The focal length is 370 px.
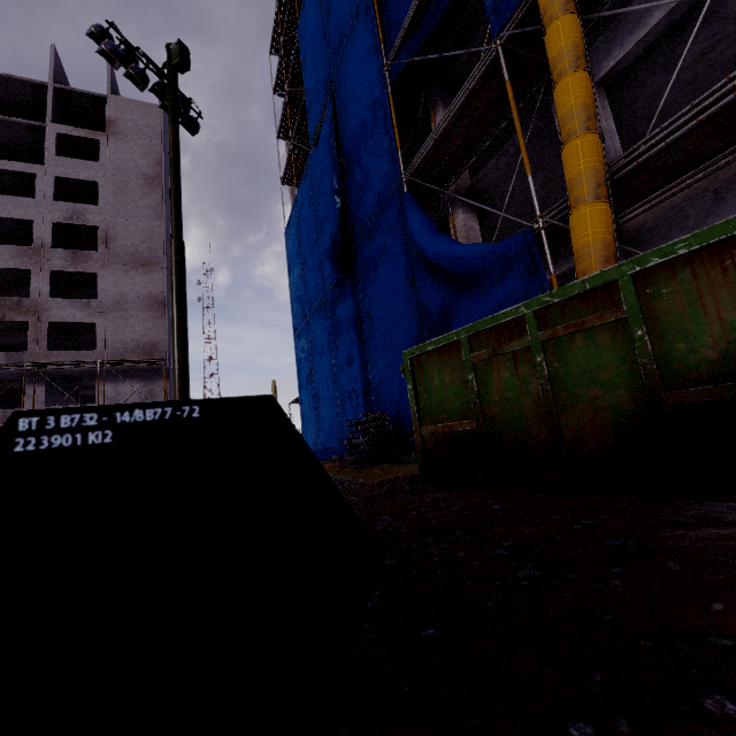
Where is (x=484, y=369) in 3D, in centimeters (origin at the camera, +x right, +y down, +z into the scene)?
(124, 2, 390)

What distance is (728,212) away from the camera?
18.4 feet

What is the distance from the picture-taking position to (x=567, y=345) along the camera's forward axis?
3193mm

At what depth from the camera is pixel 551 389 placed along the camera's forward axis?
327cm

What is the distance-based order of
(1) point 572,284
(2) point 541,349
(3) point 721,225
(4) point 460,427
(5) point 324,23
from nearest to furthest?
(3) point 721,225 → (1) point 572,284 → (2) point 541,349 → (4) point 460,427 → (5) point 324,23

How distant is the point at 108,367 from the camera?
25.9m

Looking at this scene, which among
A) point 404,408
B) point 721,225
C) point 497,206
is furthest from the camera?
point 497,206

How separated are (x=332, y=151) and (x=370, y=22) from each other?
4212mm

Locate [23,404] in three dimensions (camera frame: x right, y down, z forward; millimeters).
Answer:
(-22141, 2329, 23656)

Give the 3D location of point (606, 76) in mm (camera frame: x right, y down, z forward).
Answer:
(4732, -5780, 7297)

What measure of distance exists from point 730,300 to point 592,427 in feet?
4.03

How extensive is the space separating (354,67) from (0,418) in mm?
29922

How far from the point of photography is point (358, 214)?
550 inches

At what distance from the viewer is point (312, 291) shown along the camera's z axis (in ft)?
66.9

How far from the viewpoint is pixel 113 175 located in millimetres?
30531

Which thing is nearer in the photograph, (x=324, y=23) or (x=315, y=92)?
(x=324, y=23)

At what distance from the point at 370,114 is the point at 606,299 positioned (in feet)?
41.9

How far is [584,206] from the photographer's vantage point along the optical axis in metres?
4.35

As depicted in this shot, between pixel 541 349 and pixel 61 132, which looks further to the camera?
pixel 61 132

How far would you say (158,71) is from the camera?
10.2 m

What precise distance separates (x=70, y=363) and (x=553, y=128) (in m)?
31.1

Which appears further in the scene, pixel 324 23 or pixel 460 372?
pixel 324 23

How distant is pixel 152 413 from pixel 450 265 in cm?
803
